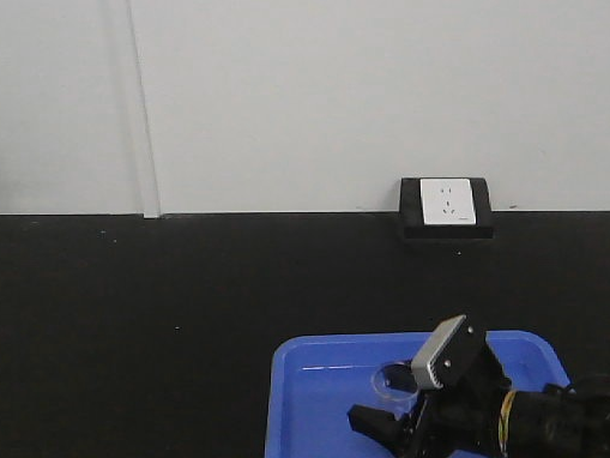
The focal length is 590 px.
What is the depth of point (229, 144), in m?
0.99
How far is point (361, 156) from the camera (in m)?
1.01
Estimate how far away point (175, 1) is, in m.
0.90
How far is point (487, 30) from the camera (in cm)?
92.2
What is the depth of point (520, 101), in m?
0.97
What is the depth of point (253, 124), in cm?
98.2
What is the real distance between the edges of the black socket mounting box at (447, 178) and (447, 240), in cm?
11.0
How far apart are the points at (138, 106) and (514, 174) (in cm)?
64.2
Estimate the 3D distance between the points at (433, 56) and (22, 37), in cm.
64.2
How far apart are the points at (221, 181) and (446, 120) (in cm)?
39.9
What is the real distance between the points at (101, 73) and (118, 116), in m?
0.07
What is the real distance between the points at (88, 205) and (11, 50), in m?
0.29
